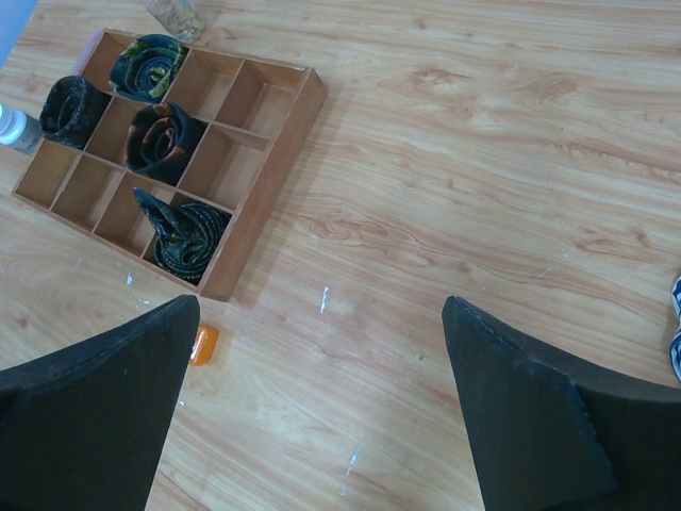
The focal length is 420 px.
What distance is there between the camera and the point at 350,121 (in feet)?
1.480

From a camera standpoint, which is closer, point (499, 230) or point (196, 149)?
point (499, 230)

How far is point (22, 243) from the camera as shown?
0.574 m

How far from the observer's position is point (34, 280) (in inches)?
21.52

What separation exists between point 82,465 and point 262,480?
341 millimetres

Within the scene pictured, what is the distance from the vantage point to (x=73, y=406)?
8.1 cm

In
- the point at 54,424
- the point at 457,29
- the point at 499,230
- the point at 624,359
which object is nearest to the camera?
the point at 54,424

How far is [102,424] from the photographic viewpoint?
0.298 ft

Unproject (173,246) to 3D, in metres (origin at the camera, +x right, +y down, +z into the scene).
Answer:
(-0.159, -0.006, 0.401)

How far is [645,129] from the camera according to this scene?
353mm

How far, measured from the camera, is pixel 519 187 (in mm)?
375

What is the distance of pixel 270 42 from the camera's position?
0.520m

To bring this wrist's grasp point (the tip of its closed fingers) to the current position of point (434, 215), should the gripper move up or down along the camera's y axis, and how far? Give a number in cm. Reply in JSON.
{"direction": "up", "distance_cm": 5.5}

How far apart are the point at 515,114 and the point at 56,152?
0.561 meters

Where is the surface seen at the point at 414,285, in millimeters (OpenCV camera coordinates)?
(71, 30, 383)

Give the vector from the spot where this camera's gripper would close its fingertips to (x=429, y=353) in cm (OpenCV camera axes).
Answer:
(8.7, 6.9, 21.4)

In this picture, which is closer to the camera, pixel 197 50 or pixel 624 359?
pixel 624 359

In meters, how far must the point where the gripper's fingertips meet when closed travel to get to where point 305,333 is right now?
0.264

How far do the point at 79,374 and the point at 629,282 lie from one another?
0.376 meters

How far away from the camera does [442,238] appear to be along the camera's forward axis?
0.386 metres

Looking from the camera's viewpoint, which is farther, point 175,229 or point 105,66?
point 105,66

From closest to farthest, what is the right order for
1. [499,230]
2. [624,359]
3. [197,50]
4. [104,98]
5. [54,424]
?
[54,424] < [624,359] < [499,230] < [197,50] < [104,98]

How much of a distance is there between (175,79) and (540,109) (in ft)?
1.326

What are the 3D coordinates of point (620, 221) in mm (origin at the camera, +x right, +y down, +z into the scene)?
(236, -26, 341)

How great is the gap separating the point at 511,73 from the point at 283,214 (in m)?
0.270

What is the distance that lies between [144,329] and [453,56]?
1.407ft

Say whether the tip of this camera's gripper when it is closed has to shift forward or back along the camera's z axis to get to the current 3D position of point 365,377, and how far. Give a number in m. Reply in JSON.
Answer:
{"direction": "forward", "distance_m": 0.227}
